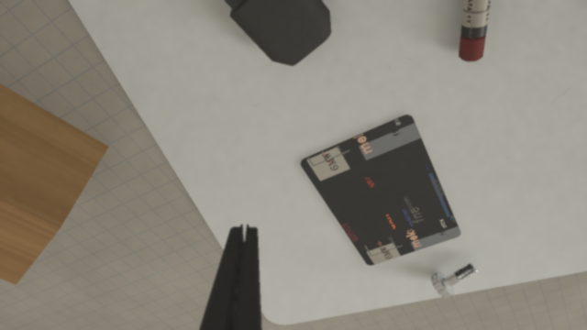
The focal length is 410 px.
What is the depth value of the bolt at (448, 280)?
about 233 mm
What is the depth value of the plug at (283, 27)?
about 140 mm
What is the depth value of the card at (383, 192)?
about 202 mm
